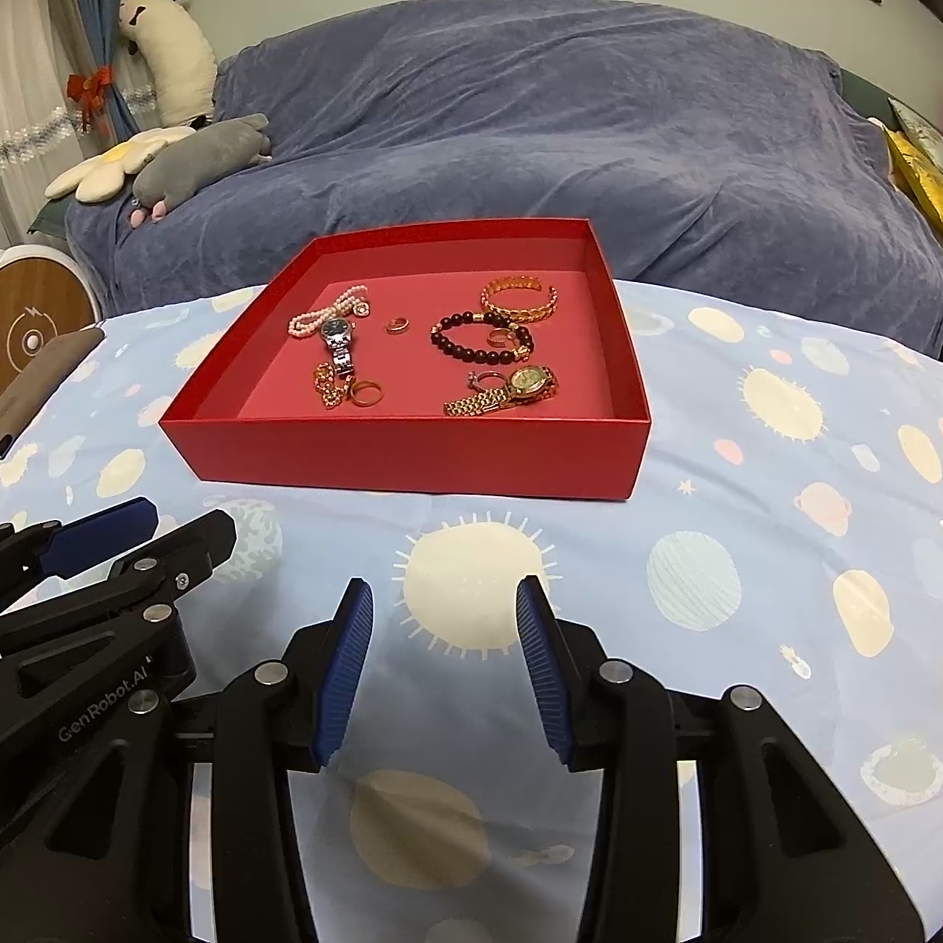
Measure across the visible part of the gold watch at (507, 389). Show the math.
Real size ≈ 6.3 cm
Endpoints: (444, 410), (554, 375)
Size in pixels = √((554 − 444)² + (410 − 375)²) = 115 px
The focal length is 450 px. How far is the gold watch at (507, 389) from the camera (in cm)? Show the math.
Distance from the camera = focal length × real size ÷ size in pixels = 450 × 6.3 ÷ 115 = 24.7 cm
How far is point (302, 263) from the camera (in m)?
0.337
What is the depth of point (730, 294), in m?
0.619
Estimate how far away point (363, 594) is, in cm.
11.3
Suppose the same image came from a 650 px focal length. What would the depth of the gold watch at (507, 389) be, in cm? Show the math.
Distance from the camera = focal length × real size ÷ size in pixels = 650 × 6.3 ÷ 115 = 35.6 cm
